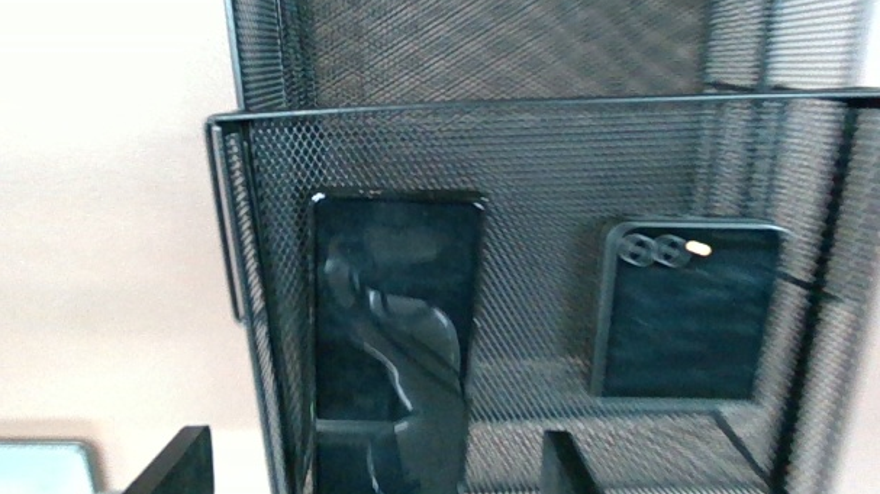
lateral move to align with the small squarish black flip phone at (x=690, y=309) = 12.3 centimeters to the right
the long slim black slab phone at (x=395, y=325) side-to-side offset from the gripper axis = 0.1 centimeters to the right
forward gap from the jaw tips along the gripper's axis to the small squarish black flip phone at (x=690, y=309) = 6.7 centimeters
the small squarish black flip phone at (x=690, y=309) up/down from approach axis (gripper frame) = 2.4 centimeters up
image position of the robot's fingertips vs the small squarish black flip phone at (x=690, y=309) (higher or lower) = lower
